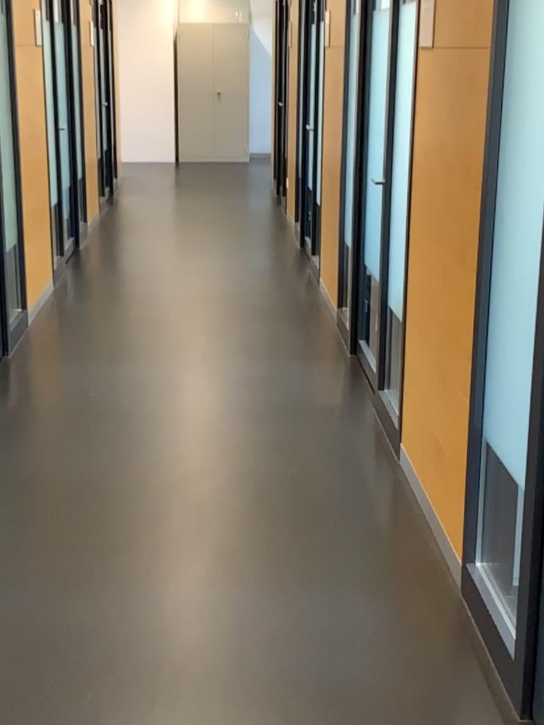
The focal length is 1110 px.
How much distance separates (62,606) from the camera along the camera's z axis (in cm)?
318

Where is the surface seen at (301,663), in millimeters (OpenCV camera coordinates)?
(77, 783, 2921)

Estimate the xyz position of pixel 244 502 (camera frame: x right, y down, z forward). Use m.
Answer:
(-0.10, 0.49, 3.89)

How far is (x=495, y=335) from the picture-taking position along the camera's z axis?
302 cm

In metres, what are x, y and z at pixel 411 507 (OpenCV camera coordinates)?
(0.48, 0.50, 3.88)

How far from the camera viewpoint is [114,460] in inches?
167

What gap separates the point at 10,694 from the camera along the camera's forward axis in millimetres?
2754

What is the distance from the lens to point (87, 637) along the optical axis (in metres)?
3.02

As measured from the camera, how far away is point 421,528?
12.2ft

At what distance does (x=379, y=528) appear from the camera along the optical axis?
372 cm

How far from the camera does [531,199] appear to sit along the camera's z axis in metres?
2.71

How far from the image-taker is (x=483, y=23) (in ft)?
9.51
